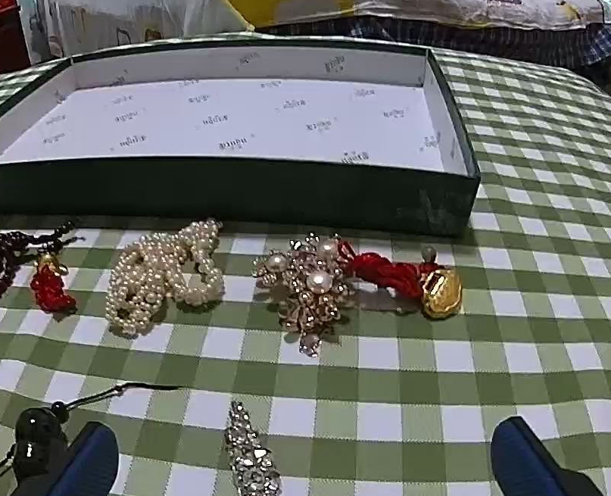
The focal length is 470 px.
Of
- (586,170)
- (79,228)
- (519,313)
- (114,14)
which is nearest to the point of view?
(519,313)

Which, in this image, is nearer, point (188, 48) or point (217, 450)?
point (217, 450)

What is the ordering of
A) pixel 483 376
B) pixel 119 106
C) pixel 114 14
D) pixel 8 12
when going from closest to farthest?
pixel 483 376 → pixel 119 106 → pixel 114 14 → pixel 8 12

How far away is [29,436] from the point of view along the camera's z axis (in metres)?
0.121

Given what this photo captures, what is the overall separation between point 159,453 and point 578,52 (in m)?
1.418

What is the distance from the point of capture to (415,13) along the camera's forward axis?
0.718 meters

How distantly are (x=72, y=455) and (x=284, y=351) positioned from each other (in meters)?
0.092

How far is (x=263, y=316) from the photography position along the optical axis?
0.178 meters

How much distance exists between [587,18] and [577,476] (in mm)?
1425

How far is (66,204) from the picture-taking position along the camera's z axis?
0.748 ft

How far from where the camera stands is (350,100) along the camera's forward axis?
33.8 centimetres

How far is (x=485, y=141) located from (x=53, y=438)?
30.0 cm

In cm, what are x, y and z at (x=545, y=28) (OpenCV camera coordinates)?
(58.3, -55.7, 94.1)

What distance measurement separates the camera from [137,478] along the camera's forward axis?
12.4cm

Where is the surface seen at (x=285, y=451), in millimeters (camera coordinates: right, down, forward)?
(-6, 63, 134)

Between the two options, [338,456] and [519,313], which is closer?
[338,456]

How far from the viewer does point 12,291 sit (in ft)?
0.619

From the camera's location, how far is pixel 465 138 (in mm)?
221

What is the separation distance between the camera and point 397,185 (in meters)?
0.198

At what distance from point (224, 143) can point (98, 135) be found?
10.1cm

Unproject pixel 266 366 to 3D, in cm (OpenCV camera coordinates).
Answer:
(-1.4, 4.2, 16.0)

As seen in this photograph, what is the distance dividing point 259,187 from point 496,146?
0.586 ft

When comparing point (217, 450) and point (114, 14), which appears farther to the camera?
point (114, 14)
